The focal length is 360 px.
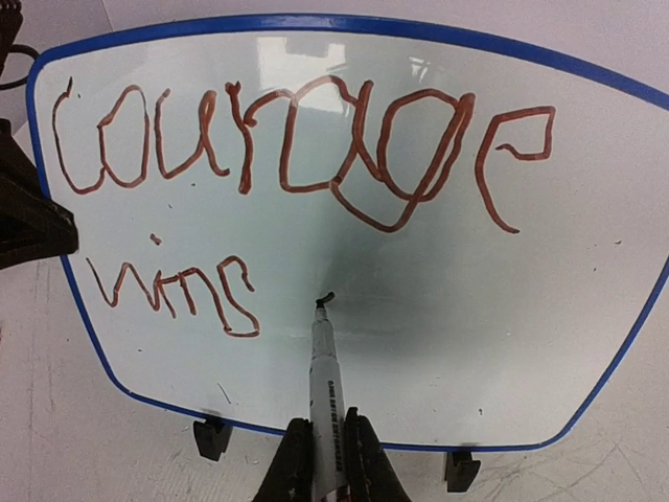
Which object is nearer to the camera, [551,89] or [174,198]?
[551,89]

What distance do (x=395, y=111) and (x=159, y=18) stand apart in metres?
0.614

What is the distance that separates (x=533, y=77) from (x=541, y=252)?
0.066 meters

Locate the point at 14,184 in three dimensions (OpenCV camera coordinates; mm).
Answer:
(-151, -33, 127)

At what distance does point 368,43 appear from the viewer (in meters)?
0.097

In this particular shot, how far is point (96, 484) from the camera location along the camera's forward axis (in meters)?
0.190

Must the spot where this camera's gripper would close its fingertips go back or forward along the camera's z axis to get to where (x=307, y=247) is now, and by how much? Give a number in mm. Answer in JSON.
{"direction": "forward", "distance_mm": 42}

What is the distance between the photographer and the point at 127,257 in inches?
5.93

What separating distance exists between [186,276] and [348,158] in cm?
8.8

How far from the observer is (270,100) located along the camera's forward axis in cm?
11.1

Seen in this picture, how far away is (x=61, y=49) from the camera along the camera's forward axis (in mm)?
104

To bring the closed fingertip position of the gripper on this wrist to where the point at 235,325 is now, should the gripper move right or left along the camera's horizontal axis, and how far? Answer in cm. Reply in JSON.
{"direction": "left", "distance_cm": 4.4}

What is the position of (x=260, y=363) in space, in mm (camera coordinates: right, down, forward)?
(-33, 55, 171)

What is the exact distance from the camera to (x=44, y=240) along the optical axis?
0.142m

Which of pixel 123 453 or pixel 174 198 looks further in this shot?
pixel 123 453

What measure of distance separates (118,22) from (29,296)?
0.556 m

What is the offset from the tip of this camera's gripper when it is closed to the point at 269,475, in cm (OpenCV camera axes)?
(-1.4, -0.6, -3.1)

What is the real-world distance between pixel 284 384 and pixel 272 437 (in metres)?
0.071

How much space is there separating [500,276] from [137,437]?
253 mm

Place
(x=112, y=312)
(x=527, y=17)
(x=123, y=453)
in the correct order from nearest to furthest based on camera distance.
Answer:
(x=112, y=312) < (x=123, y=453) < (x=527, y=17)

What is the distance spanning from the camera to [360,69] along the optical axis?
0.335 ft

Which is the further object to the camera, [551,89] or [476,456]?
[476,456]

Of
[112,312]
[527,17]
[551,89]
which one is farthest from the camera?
[527,17]

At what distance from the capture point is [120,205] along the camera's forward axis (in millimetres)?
137

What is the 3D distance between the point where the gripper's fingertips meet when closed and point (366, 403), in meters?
0.089

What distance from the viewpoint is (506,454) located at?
0.674 ft

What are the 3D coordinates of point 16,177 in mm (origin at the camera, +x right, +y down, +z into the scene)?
(-154, -37, 131)
